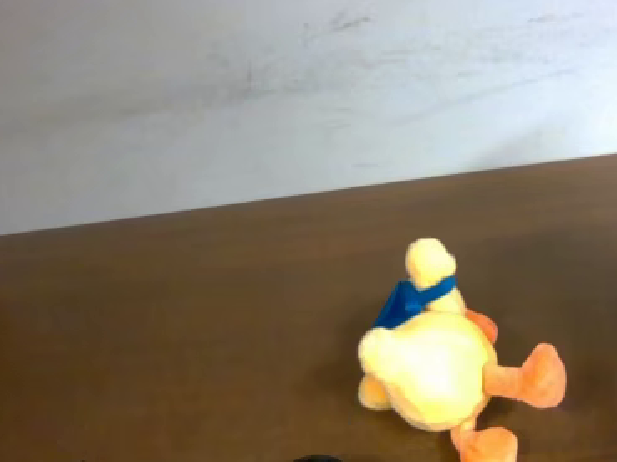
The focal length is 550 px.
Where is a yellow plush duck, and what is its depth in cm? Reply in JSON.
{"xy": [435, 375], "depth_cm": 28.5}
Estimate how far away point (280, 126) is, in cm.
58.9
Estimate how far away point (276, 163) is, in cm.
61.3
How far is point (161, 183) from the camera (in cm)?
63.3
